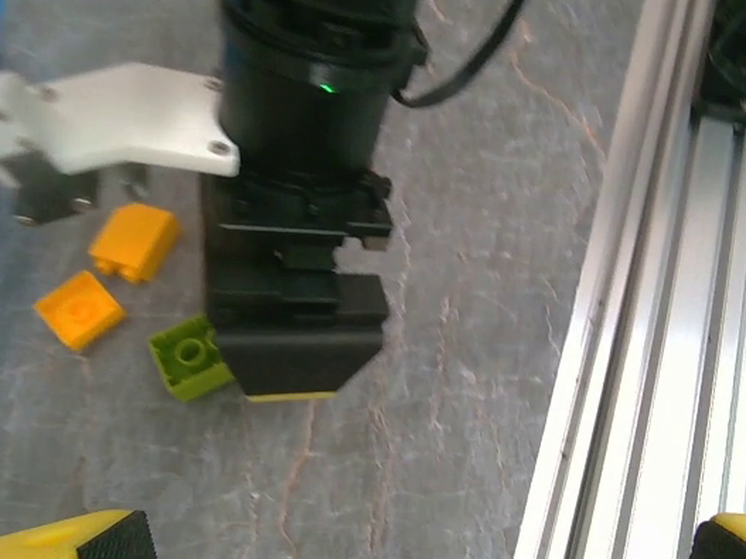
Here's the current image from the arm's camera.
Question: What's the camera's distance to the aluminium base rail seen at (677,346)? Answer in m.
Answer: Maybe 0.304 meters.

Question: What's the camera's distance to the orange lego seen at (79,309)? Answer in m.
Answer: Maybe 0.287 meters.

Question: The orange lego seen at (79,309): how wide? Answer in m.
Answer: Probably around 0.032 meters.

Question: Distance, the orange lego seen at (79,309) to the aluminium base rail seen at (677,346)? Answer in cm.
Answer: My estimate is 31.9 centimeters.

